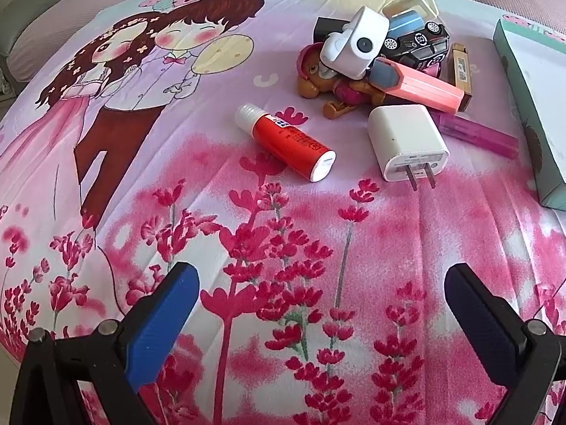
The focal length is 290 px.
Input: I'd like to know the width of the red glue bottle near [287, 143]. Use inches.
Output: 0.8 in
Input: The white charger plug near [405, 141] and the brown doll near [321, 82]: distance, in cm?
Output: 7.9 cm
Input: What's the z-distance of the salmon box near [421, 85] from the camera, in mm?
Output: 175 mm
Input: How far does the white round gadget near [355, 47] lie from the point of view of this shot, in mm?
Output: 154 mm
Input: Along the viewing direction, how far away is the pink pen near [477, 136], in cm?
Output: 18.6 cm
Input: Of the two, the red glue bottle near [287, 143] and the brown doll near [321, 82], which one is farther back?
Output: the brown doll
